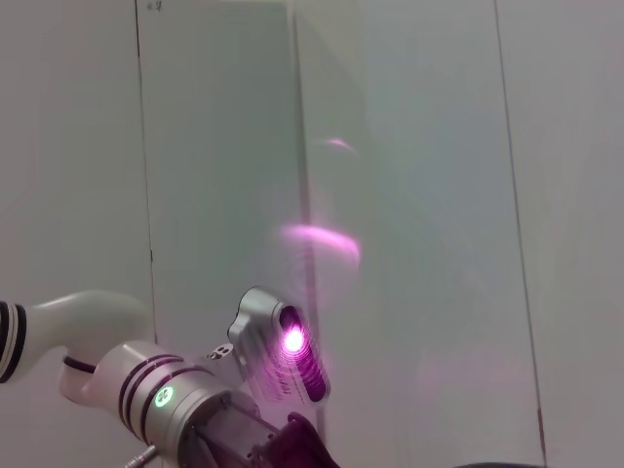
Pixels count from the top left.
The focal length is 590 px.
> Give the 3D distance separating pixel <501, 273> and pixel <208, 189>.
About 0.9 m
> Please tell me the depth of pixel <164, 96> as seen from the camera.
About 1.3 m
> Give an estimate of the distance between pixel <12, 423> and pixel <164, 96>.
About 0.8 m
